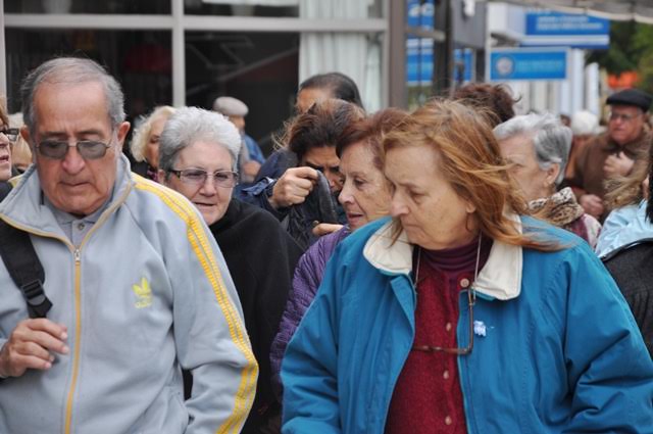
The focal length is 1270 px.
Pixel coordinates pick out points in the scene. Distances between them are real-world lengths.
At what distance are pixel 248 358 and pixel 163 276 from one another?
1.16ft

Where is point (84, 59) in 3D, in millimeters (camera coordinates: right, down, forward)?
(-696, -451, 3643)

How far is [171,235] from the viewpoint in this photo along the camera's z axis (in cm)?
354

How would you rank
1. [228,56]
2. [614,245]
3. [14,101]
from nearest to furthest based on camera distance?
[614,245], [14,101], [228,56]

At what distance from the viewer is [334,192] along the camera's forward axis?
5816 mm

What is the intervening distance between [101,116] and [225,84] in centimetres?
908

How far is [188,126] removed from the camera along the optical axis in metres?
5.16

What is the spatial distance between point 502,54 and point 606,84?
33440 mm

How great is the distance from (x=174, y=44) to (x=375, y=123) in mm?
7162

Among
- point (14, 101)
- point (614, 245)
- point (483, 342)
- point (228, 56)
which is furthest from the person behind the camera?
point (228, 56)

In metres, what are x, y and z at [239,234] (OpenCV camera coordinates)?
(-0.35, 0.07, 5.09)

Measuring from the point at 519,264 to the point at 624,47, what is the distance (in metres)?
38.0

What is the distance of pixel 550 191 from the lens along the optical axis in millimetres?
6336

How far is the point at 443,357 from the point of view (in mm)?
3381

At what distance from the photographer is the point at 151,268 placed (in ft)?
11.5

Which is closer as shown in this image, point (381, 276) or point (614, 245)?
point (381, 276)

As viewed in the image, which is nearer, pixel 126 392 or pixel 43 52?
pixel 126 392

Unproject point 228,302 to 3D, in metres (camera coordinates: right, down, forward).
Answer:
(-0.28, 0.25, 3.64)

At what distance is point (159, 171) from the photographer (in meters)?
5.28

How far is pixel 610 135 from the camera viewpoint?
11.3 metres

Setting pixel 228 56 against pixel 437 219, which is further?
pixel 228 56

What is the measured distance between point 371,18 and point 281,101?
123cm

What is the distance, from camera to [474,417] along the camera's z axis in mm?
3305
